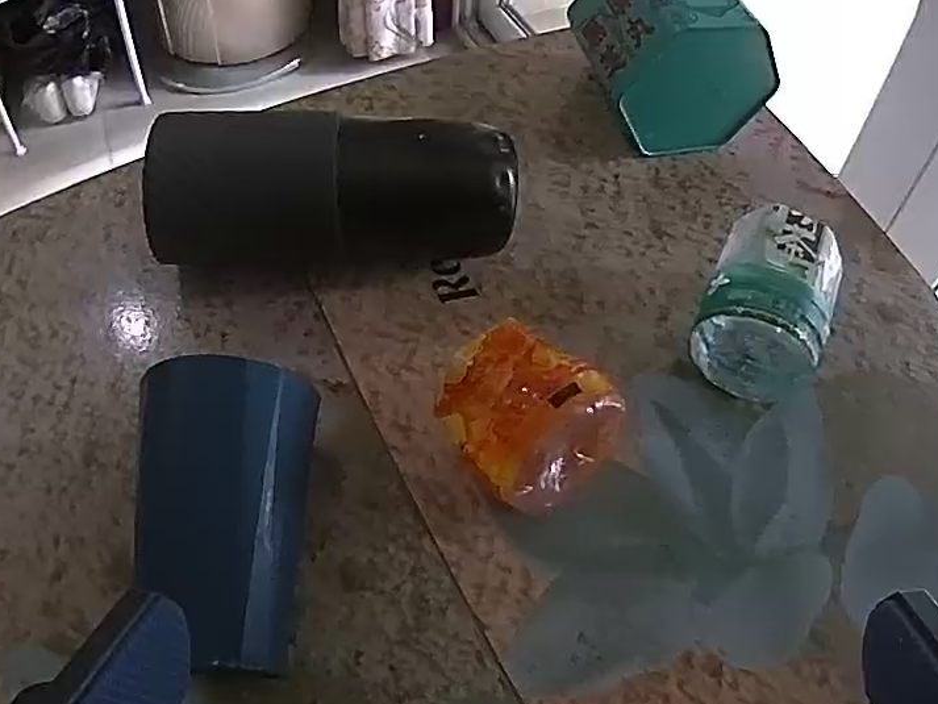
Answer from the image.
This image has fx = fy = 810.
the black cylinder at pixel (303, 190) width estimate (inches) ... 2.8
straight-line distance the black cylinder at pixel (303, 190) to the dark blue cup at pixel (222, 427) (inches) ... 4.9
